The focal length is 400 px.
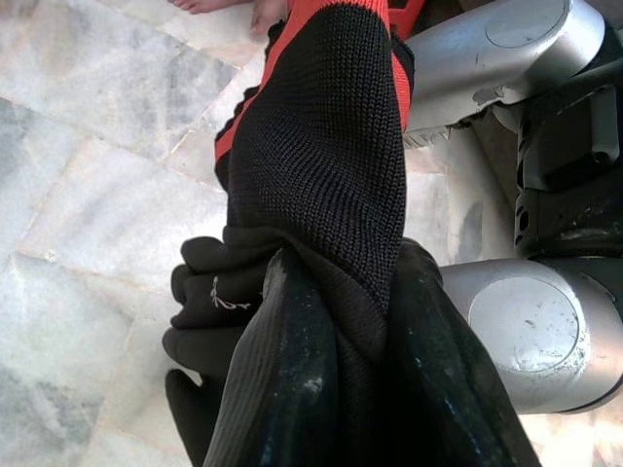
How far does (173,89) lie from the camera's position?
2.952 ft

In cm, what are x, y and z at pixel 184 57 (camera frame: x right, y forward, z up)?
(-31.5, 93.0, 41.7)

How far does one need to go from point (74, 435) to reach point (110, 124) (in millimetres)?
605

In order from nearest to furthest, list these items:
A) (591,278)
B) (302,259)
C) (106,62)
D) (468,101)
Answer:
(302,259) → (591,278) → (468,101) → (106,62)

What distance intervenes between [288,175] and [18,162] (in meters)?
0.888

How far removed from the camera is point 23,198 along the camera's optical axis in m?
0.738

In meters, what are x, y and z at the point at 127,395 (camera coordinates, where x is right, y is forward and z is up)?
(-0.345, 0.709, -0.298)

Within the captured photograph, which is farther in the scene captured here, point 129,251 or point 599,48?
point 129,251

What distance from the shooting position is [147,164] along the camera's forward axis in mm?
834

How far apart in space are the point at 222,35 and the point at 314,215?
3.459 feet

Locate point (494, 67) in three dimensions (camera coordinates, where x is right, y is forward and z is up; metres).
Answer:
(0.120, 0.263, 0.111)

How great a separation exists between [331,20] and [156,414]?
2.607ft

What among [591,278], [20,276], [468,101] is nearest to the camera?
[591,278]

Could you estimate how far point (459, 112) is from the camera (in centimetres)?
30.3

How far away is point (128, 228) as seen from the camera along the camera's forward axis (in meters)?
0.788

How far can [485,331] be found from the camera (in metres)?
0.197

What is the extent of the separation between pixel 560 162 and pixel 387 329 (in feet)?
0.688

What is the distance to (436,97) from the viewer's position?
0.299 meters

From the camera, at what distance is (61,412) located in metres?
0.671

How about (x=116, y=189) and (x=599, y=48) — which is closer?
(x=599, y=48)

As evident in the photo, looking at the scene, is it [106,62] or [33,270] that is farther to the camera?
[106,62]

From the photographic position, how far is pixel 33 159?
765mm
